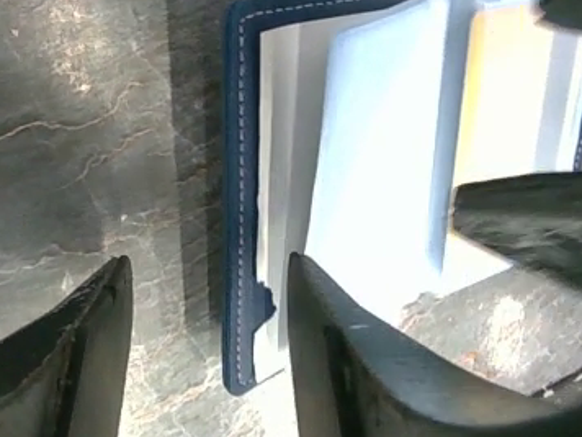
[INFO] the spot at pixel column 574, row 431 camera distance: 3.4 cm
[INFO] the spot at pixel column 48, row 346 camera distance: 8.7 cm
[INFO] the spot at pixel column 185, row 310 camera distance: 17.3 cm
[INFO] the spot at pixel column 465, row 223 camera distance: 11.7 cm
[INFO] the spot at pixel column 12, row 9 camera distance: 11.8 cm
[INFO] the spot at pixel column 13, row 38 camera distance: 12.1 cm
